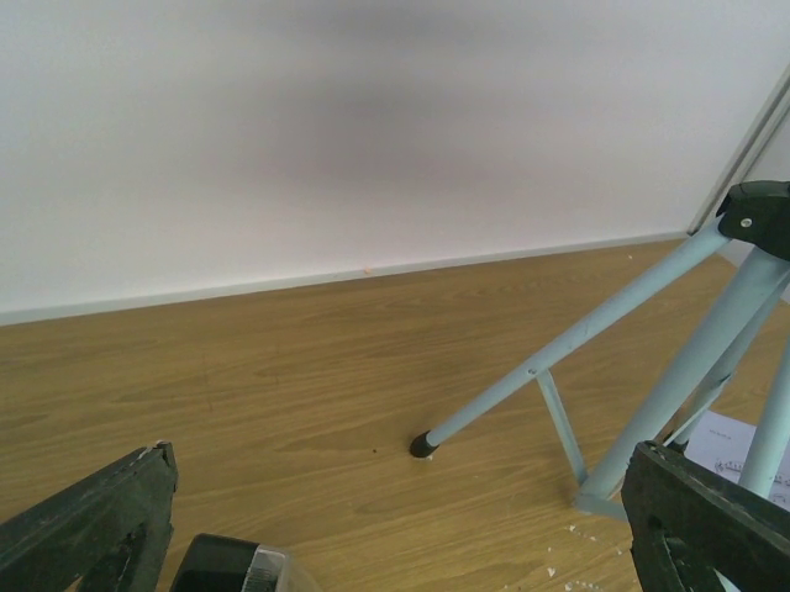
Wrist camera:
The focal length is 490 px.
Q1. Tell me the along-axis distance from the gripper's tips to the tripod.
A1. 0.150 meters.

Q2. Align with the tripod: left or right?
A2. Right.

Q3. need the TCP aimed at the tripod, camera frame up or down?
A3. Up.

